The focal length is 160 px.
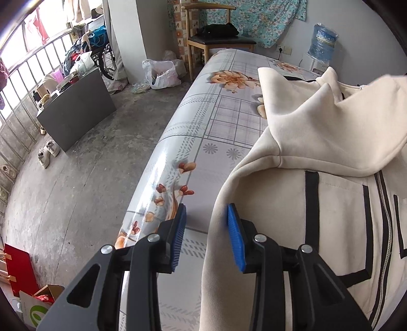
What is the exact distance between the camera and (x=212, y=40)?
70.0cm

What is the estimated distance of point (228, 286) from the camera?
0.294ft

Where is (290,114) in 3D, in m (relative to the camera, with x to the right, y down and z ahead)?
(0.098, -0.064, 0.148)

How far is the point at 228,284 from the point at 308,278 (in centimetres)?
6.4

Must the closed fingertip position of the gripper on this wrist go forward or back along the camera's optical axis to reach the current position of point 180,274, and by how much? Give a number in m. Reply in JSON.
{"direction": "back", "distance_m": 0.033}

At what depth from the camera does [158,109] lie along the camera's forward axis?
94.9 centimetres

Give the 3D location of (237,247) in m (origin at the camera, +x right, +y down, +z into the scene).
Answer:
(0.018, 0.041, 0.076)

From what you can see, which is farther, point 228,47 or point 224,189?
point 228,47

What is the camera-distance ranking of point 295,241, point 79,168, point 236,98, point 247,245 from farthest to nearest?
point 79,168 > point 236,98 > point 295,241 > point 247,245

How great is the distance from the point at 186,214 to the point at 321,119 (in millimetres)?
178

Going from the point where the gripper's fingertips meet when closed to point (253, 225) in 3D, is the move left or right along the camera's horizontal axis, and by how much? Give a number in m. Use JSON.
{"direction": "right", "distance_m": 0.031}

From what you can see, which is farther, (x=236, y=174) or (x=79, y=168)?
(x=79, y=168)

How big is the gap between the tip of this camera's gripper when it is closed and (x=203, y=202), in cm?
1.0

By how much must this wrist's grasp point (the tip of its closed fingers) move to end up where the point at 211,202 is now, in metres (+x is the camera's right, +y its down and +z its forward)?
(0.006, -0.009, -0.003)

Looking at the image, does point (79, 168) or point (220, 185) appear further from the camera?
point (79, 168)

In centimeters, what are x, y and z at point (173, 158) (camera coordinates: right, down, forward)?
(-3.0, -1.3, 15.4)

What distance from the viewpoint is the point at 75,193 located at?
652 millimetres

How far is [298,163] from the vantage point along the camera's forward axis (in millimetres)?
137

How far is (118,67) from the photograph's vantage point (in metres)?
1.040

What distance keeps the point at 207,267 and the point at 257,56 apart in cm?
49.7

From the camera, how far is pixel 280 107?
6.79 inches

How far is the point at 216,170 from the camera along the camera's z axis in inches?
5.67

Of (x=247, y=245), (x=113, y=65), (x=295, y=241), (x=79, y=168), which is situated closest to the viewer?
(x=247, y=245)

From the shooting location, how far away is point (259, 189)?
130mm

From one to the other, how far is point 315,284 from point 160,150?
0.577ft

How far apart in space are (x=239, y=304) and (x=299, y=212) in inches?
3.62

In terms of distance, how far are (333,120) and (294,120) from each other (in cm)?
6.1
